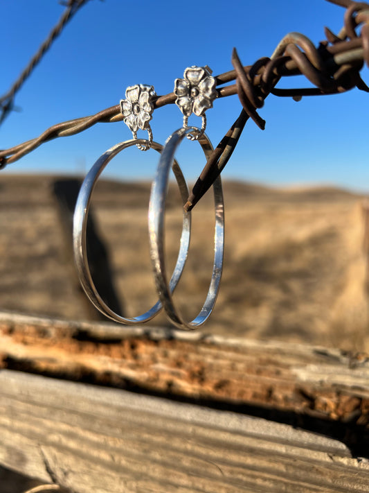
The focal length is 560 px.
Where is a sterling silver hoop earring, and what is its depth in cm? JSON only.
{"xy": [188, 104], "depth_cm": 12.9}
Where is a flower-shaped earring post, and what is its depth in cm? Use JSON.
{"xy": [195, 94], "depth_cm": 12.8}
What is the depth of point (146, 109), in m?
0.134
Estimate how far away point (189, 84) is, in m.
0.127
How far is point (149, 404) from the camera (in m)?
0.190
